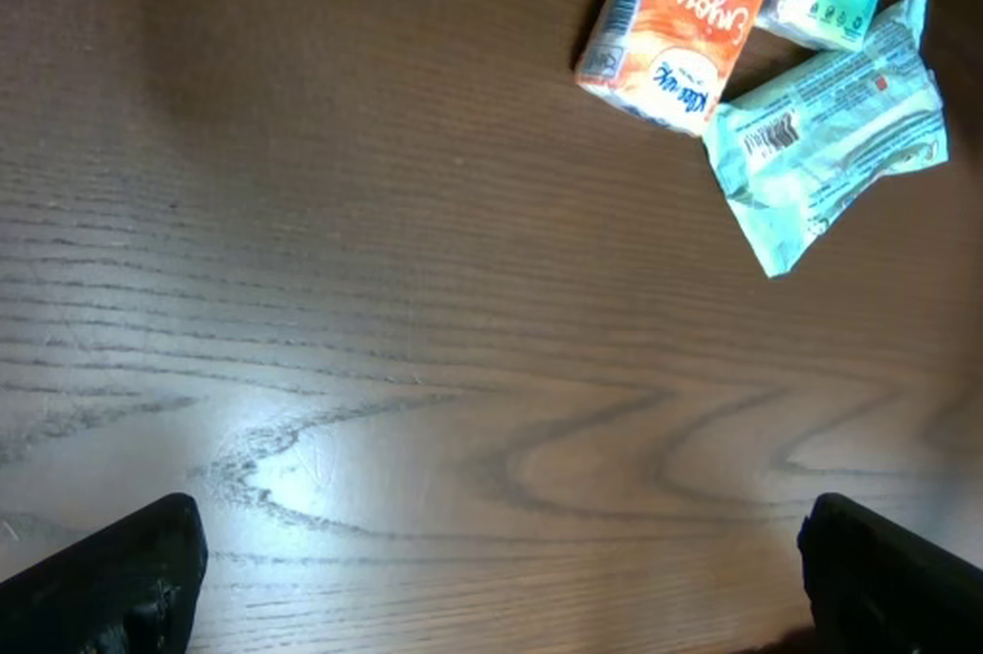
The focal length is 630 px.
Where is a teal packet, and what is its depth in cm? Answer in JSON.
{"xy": [841, 125], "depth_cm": 26.6}
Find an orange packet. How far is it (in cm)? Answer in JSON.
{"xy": [681, 6], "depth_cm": 21.8}
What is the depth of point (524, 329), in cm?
27.4
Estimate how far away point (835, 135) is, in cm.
26.5
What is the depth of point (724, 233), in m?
0.30
